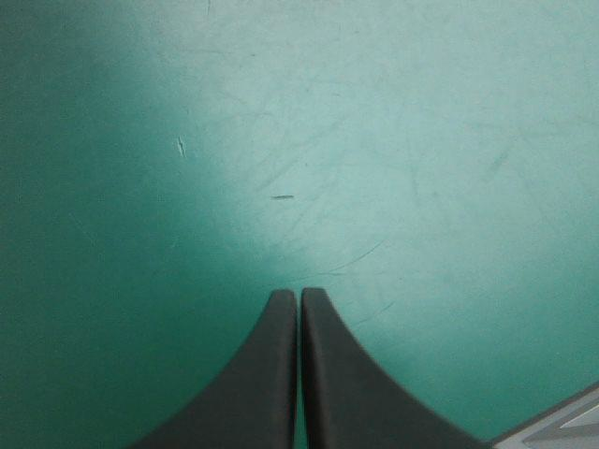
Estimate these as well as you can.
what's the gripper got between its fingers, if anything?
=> nothing
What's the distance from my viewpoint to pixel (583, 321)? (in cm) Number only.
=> 20.3
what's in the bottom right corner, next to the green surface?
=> a greyish thing with a straight, slanted edge is next to the green surface.
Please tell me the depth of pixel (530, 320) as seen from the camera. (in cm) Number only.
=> 20.2
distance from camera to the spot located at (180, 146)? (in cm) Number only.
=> 20.6
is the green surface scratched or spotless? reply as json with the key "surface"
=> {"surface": "scratched"}
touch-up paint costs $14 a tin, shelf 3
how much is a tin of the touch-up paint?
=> $14
